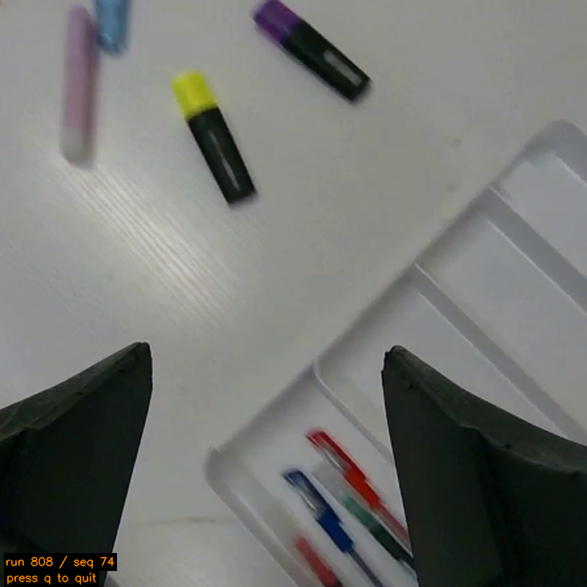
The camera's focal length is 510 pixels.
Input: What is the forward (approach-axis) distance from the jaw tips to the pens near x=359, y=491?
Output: About 4 centimetres
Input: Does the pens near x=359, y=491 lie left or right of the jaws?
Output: Right
